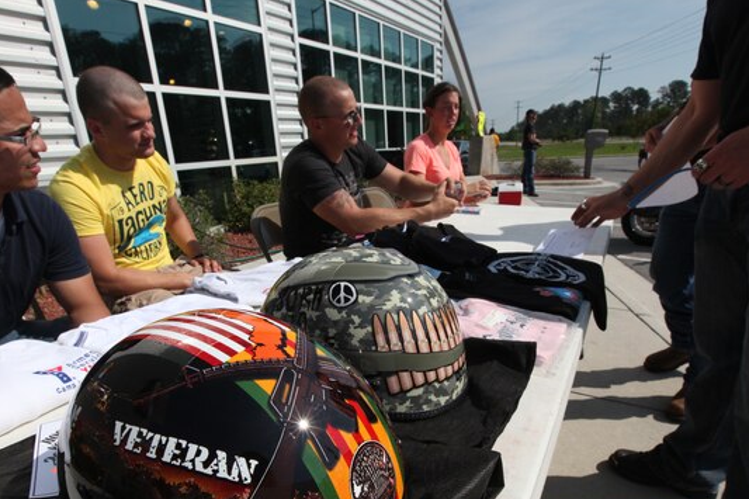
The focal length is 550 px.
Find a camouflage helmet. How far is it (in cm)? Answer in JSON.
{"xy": [380, 323], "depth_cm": 62.7}
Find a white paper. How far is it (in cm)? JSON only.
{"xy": [45, 461], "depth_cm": 55.9}
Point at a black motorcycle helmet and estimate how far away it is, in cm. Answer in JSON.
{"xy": [231, 470], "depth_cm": 43.3}
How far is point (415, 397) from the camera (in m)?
0.645
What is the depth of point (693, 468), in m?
0.871
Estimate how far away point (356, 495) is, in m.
0.457
